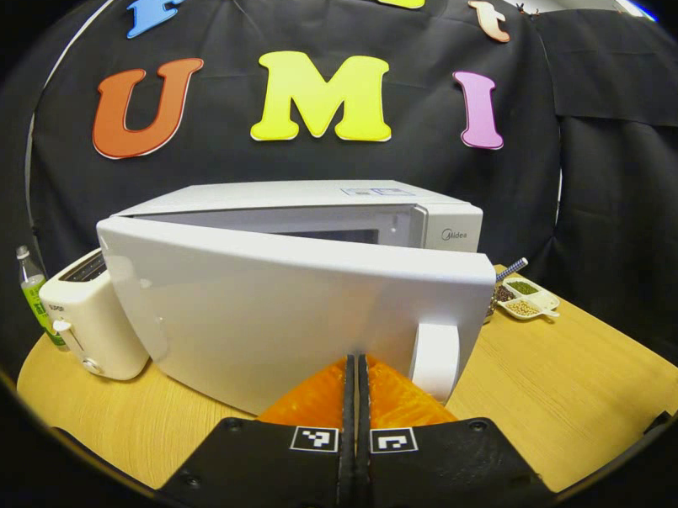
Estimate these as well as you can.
Does the camera see the white handle at column 435, row 358 from a shorter distance than the white microwave at column 301, row 203? (yes/no) Answer: yes
The spot at column 506, row 404 — depth (centimetres)? Just the number. Answer: 23.7
Find the depth of the spot at column 481, row 356. Use centimetres. Just the number. Answer: 34.4
how far away is the spot at column 163, row 114 from the camera in this shot
Use centimetres. Just the number. Answer: 45.0
Out of the spot at column 342, row 404 and the spot at column 175, row 377, which one is the farther away? Answer: spot at column 175, row 377
Depth-wise, which is further back, the spot at column 378, row 340 or the spot at column 387, row 239? Answer: spot at column 387, row 239
